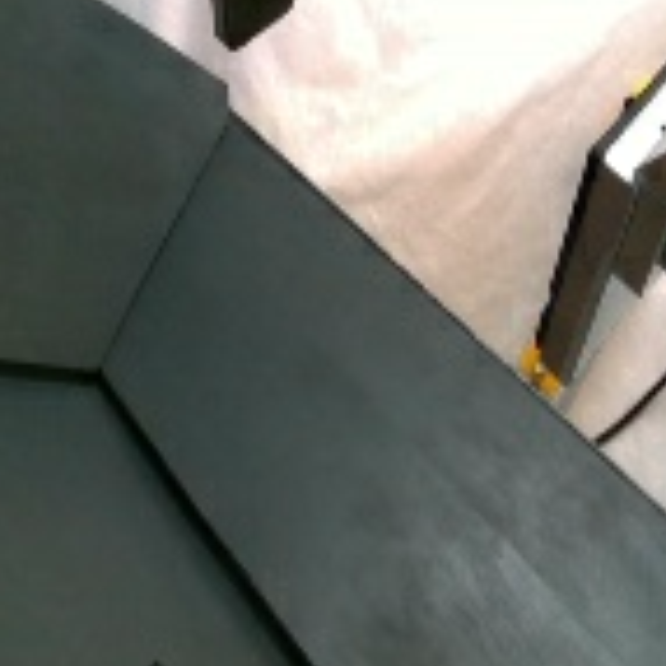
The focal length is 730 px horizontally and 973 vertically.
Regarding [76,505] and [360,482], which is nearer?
[76,505]

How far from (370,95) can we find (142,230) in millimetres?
242

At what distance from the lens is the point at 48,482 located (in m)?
0.39

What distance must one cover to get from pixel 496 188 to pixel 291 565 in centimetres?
30.8

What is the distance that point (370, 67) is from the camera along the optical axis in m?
0.67

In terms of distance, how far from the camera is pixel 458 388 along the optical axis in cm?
47.7

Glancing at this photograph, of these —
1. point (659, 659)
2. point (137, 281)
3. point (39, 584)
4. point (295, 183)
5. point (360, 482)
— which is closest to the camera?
point (39, 584)

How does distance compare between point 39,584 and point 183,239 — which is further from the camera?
point 183,239

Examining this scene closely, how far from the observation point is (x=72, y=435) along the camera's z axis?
43.5 cm

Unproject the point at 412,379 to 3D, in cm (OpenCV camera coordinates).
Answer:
(5.2, 2.3, 48.1)

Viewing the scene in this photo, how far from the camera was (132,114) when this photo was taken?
0.53 meters

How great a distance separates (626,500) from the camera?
1.425ft

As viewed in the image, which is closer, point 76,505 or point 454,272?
point 76,505

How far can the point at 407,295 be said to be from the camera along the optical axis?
52.0 centimetres

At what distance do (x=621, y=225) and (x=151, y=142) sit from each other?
48.3cm

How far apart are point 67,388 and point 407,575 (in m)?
0.23

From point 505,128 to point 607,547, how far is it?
0.940 feet

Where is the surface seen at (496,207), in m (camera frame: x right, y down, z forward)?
(0.135, -0.078, 0.599)

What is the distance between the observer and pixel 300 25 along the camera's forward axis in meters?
0.70

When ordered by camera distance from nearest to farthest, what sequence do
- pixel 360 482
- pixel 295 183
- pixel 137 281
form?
1. pixel 360 482
2. pixel 137 281
3. pixel 295 183

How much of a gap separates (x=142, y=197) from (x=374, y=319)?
0.597 ft

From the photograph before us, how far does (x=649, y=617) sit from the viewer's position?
15.67 inches

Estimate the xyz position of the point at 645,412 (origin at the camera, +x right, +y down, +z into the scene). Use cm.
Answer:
(22.9, 4.3, 53.0)
